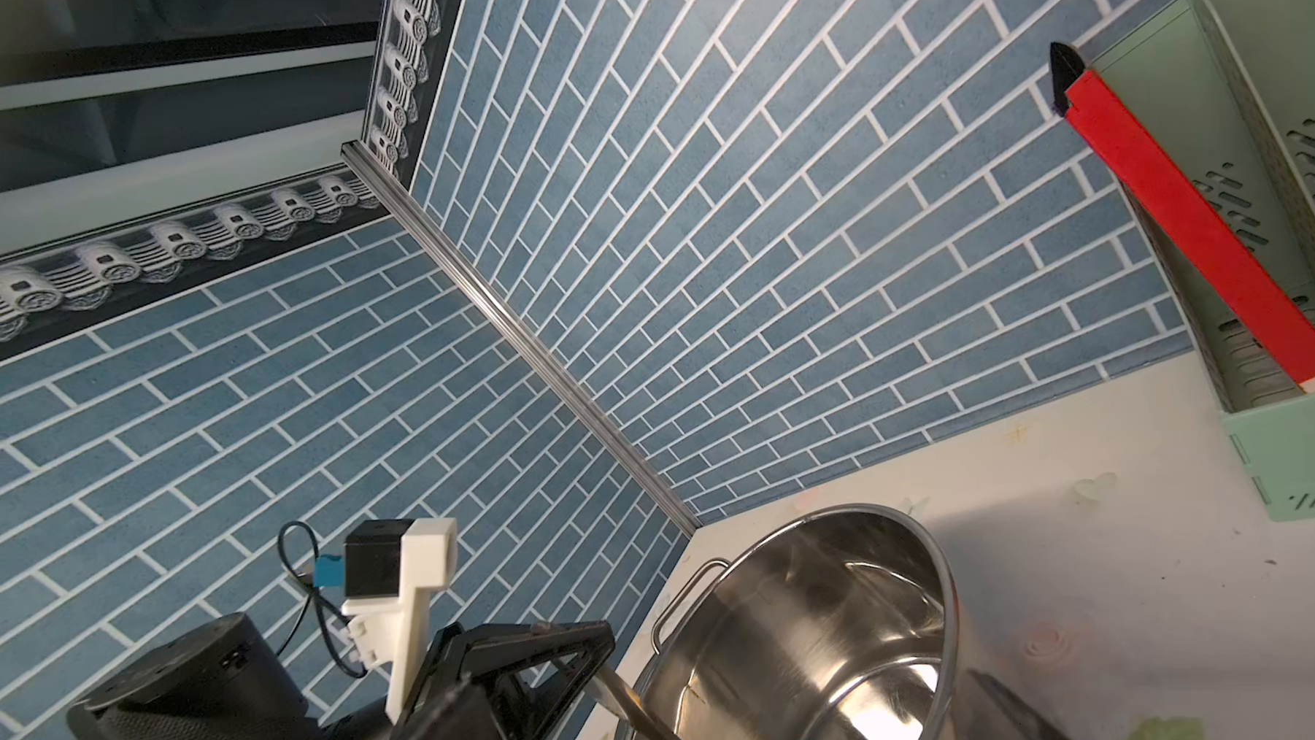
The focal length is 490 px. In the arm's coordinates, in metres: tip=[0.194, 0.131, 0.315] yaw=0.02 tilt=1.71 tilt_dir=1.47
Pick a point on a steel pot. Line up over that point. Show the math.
Steel pot: pixel (833, 608)
Going straight down, the gripper lands: below the picture
Error right in the picture ≈ -0.045 m
Error up in the picture ≈ 0.313 m
Picture right, in the arm's axes = (cos(yaw), sin(yaw)) = (cos(0.02), sin(0.02)) = (1.000, 0.020)
Picture up, in the arm's axes = (-sin(yaw), cos(yaw)) = (-0.020, 1.000)
Move = error right * picture right + error up * picture up = -0.045 * (1.000, 0.020) + 0.313 * (-0.020, 1.000) = (-0.051, 0.312) m
Target = tip + move = (0.194, 0.131) + (-0.051, 0.312) = (0.143, 0.443) m
Distance to move = sqrt((-0.051)^2 + 0.312^2) = 0.316 m
Lined up already (within 0.02 m)? 0.316 >= 0.02, so no
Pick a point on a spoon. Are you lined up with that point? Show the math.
Spoon: pixel (662, 735)
Going straight down, the gripper lands: below the picture
Error right in the picture ≈ -0.153 m
Error up in the picture ≈ 0.181 m
Picture right, in the arm's axes = (cos(yaw), sin(yaw)) = (cos(0.02), sin(0.02)) = (1.000, 0.020)
Picture up, in the arm's axes = (-sin(yaw), cos(yaw)) = (-0.020, 1.000)
Move = error right * picture right + error up * picture up = -0.153 * (1.000, 0.020) + 0.181 * (-0.020, 1.000) = (-0.157, 0.178) m
Target = tip + move = (0.194, 0.131) + (-0.157, 0.178) = (0.037, 0.309) m
Distance to move = sqrt((-0.157)^2 + 0.178^2) = 0.237 m
Lined up (within 0.02 m)? 0.237 >= 0.02, so no
